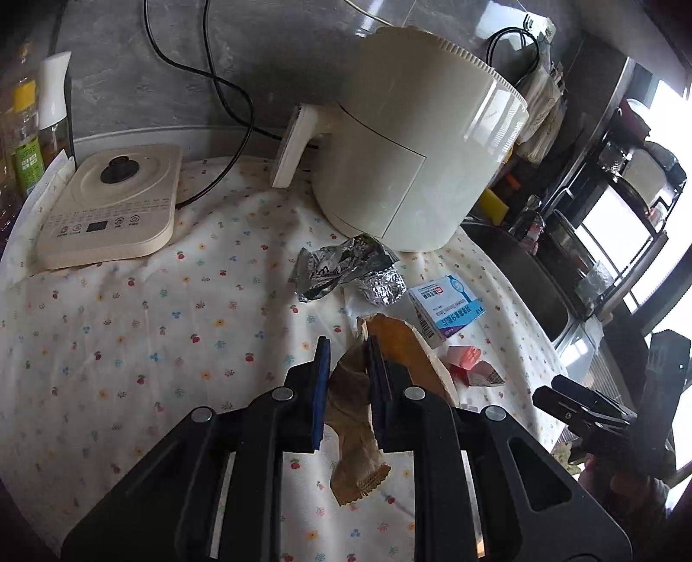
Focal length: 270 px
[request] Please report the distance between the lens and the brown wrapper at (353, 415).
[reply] 9.9 cm.
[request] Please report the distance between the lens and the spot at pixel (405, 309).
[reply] 26.0 cm.
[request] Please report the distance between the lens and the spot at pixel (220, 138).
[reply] 34.3 cm.
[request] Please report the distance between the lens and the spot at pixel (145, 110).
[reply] 25.0 cm.
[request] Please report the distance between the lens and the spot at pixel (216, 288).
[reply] 21.6 cm.
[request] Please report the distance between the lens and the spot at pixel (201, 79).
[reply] 26.2 cm.
